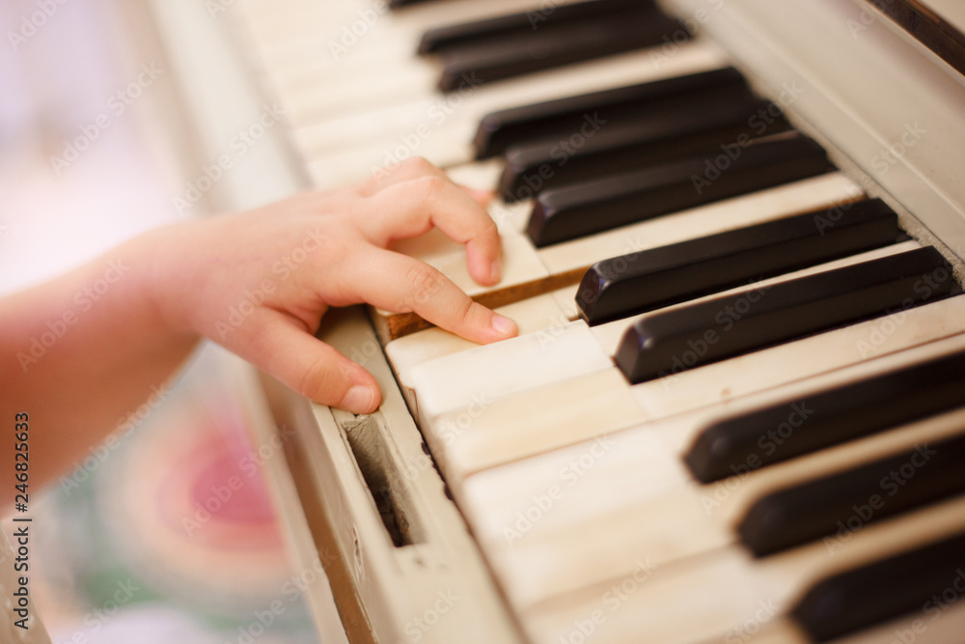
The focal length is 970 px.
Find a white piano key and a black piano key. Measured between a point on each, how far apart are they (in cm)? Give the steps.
White piano key: at (553, 353), depth ~ 22.6 cm
Black piano key: at (730, 260), depth ~ 23.8 cm
Difference across the image ~ 5.0 cm
Depth difference = 23.8 - 22.6 = 1.2 cm
Total distance = sqrt(difference across the image**2 + depth difference**2) = sqrt(5.0**2 + 1.2**2) = 5.1 cm
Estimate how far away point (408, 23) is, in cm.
33.1
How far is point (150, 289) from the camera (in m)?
0.282
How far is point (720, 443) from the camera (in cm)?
19.9
